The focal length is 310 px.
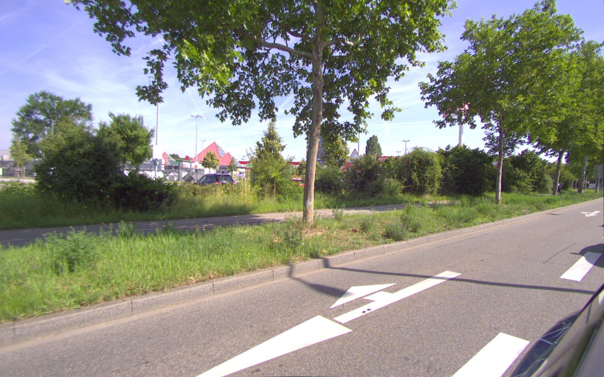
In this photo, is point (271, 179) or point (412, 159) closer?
point (271, 179)

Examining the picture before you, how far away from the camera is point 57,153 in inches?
441

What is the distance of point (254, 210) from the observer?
553 inches

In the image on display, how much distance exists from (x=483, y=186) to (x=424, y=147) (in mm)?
10100

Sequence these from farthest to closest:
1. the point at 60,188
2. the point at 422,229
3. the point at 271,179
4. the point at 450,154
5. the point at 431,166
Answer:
1. the point at 450,154
2. the point at 431,166
3. the point at 271,179
4. the point at 60,188
5. the point at 422,229

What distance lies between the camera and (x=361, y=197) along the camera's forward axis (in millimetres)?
20785

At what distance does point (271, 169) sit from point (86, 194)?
26.2ft

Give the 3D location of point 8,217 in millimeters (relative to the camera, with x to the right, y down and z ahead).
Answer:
(-8533, 938, 9187)

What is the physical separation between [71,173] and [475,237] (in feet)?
42.9

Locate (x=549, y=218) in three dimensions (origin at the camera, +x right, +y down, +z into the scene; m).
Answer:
(11.15, 1.43, 13.85)

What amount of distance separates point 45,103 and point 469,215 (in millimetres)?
100978

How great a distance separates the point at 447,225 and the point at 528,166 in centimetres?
4831

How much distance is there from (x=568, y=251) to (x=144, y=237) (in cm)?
946

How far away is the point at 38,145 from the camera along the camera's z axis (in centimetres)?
1183

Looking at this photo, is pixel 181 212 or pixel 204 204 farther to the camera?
pixel 204 204

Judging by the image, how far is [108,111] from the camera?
99.1 feet

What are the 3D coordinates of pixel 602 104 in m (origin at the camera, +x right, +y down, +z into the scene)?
(22.00, -5.59, 22.56)

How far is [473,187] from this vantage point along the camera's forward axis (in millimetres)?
31480

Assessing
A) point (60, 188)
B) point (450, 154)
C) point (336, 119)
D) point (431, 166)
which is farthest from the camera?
point (450, 154)

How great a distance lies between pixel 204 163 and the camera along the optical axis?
48221 mm

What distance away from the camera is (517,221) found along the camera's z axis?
12.4 meters

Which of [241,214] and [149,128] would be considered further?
[149,128]

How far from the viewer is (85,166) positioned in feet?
37.0
